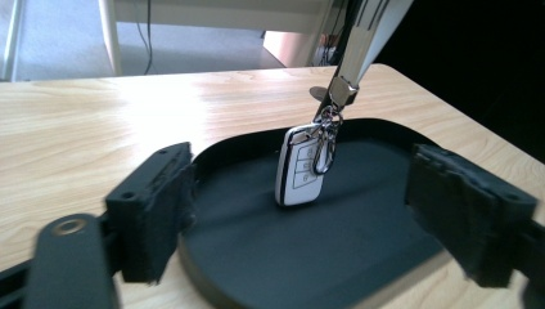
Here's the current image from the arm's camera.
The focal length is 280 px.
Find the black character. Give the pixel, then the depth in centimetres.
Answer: Not in view.
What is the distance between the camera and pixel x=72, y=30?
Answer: 173 cm.
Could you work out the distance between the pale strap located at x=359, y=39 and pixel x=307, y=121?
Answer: 18 cm.
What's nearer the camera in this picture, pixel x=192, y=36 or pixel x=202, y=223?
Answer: Pixel x=202, y=223.
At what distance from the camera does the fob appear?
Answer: 21 cm.
